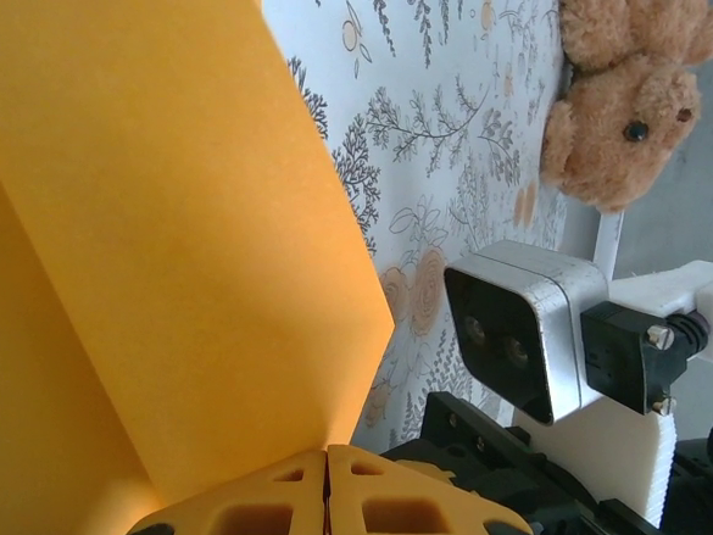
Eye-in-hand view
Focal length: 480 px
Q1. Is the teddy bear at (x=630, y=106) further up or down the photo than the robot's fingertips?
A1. up

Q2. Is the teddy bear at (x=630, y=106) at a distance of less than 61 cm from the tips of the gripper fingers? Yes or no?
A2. yes

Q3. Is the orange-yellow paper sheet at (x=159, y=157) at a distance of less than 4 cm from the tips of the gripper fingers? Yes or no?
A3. no

